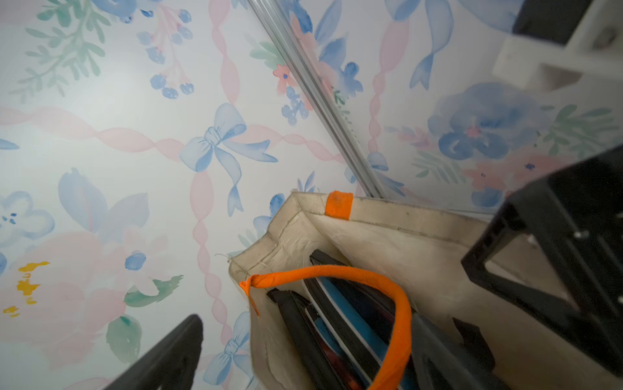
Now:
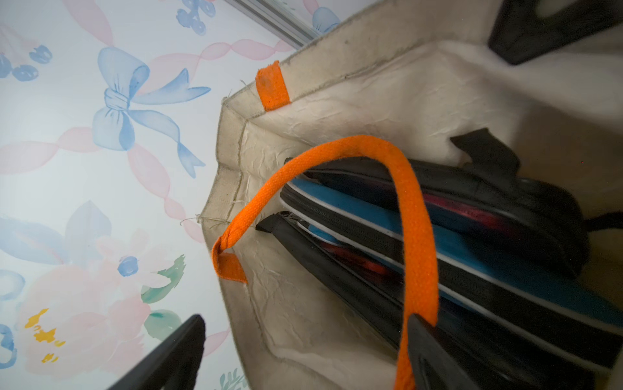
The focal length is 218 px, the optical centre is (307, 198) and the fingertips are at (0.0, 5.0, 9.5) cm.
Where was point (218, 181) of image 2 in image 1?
[258, 243]
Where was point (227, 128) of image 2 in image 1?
[286, 209]
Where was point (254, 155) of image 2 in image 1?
[293, 234]
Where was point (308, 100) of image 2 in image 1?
[362, 226]
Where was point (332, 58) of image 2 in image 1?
[393, 214]
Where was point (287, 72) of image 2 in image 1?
[356, 203]
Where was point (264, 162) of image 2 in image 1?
[297, 243]
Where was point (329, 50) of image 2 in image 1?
[393, 209]
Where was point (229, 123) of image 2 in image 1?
[289, 206]
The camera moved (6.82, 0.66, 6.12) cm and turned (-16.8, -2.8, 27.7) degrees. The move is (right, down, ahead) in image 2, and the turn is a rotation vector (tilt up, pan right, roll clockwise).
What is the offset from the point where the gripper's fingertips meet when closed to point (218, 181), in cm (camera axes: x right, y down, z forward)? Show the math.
Same point in image 1: (258, 243)
Lens distortion: small
With the camera's turn undone = (258, 243) rotated by (16.8, 2.8, -27.7) degrees = (281, 195)
Disparity in x = 281 - 218 = 63 px
Pixels from centre = 281 - 307 = -26 px
Depth = (focal length · move right - pixels from centre · move ahead) / disparity = (218 · 6.82 - (-26) · 6.12) / 63 = (1486.76 - (-159.12)) / 63 = 1645.88 / 63 = 26.1 cm
Right of the camera = (x - centre x) · depth / focal length = (218 - 307) · 26.1 / 218 = -10.7 cm
Down from the camera = (y - centre y) · depth / focal length = (181 - 198) · 26.1 / 218 = -2.0 cm
Offset = (right, down, depth) - fingertips = (-10.7, -2.0, 26.1) - (0.0, 5.0, 9.5) = (-10.7, -7.0, 16.6) cm
Would closing now pinch that exact spot? no
